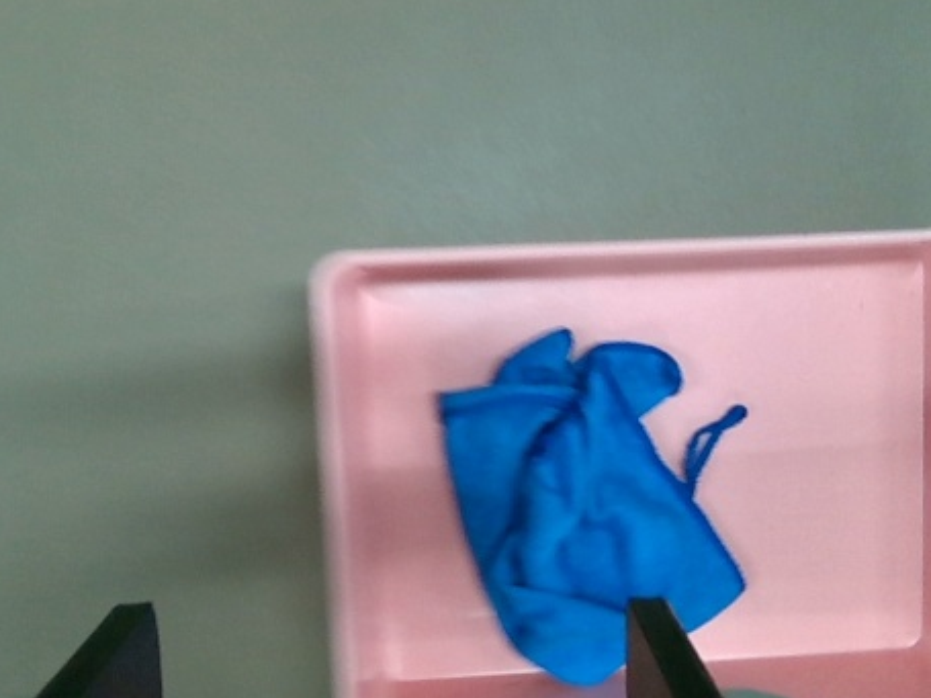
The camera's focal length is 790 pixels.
To be in line with the pink bin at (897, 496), the fingertips should slide 10 inches right.
The left/right gap between the gripper fingers and the cloth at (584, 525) measures 3 inches right.
The fingertips would come level with the pink bin after a forward move of 10 inches.
